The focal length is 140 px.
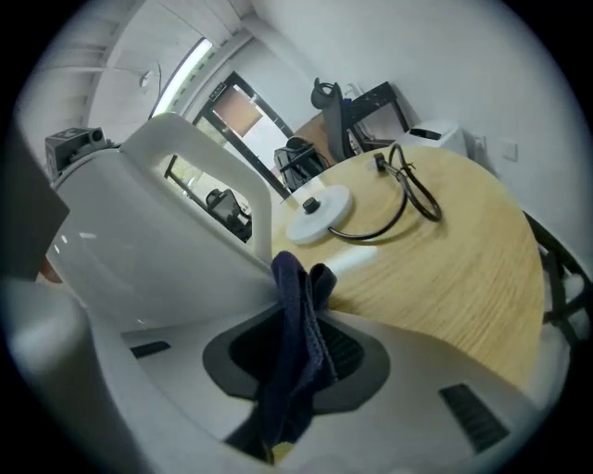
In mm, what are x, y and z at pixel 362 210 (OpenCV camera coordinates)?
(90, -34, 183)

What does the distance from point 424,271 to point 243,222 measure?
6.374 ft

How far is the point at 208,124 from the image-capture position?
1.946 m

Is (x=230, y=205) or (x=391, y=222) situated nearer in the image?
(x=391, y=222)

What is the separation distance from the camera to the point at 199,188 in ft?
9.077

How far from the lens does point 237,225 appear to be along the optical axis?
178.2cm

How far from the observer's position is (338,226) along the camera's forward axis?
0.197 metres

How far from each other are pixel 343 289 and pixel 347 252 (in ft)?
0.148

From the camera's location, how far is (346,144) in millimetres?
751

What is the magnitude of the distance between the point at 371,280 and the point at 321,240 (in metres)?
0.100

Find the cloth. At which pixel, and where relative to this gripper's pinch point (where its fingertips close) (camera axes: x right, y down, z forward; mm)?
[298,315], offset (7, 3, -18)

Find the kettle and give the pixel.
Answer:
(139, 231)

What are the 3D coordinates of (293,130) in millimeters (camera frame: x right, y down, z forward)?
(-88, -1671, 1933)

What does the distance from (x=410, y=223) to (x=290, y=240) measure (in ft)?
0.595

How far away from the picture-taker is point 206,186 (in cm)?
274.2

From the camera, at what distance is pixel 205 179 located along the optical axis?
2638mm

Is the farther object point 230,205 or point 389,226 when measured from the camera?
point 230,205

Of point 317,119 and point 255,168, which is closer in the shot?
point 317,119

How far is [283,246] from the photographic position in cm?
27.1
